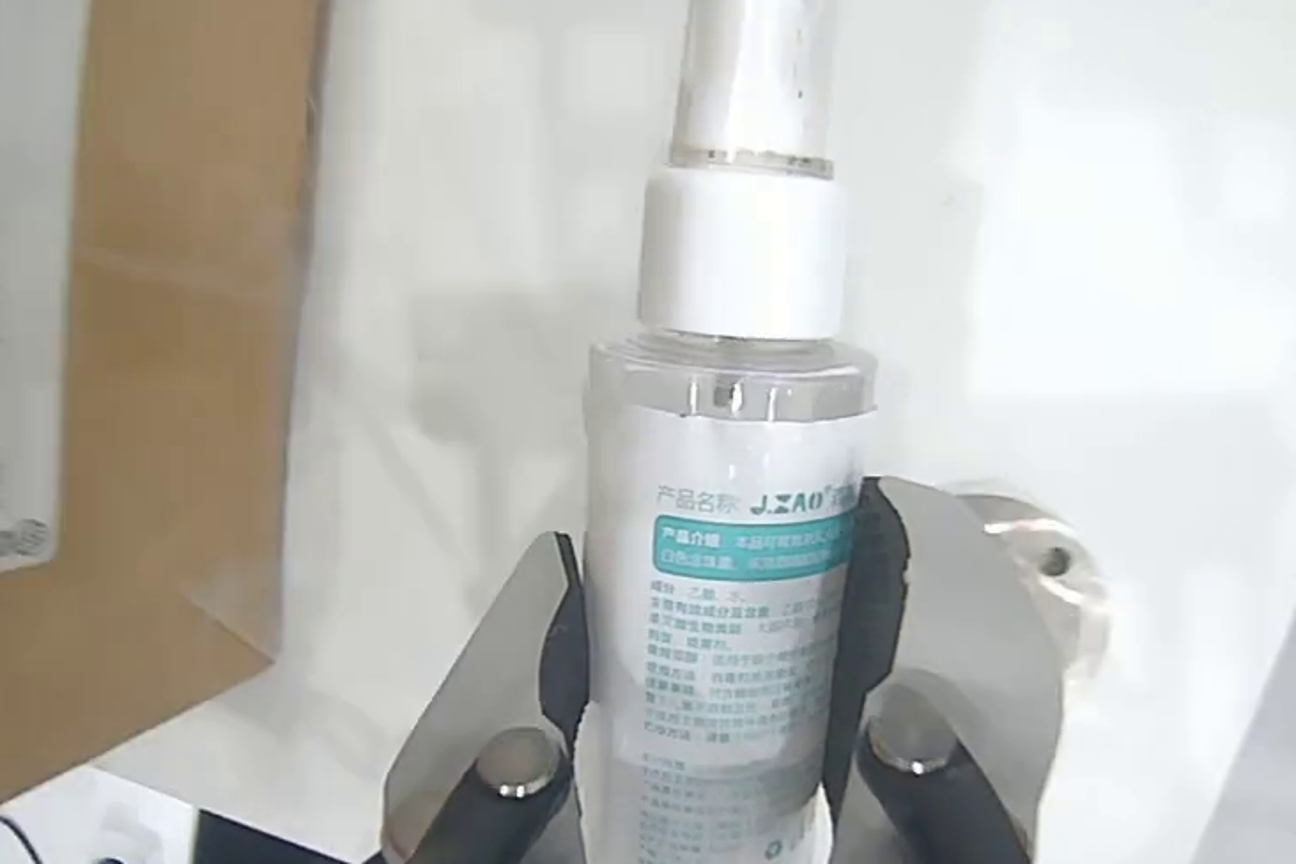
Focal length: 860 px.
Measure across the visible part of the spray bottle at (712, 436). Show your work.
Physical size ≈ 3.5 cm
Edge pixels: (589, 434), (861, 440)
Size in the image = √((861 − 589)² + (440 − 434)²) = 272 px
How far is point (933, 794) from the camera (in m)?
0.082
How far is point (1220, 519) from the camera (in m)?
0.179
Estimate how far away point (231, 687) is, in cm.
23.3
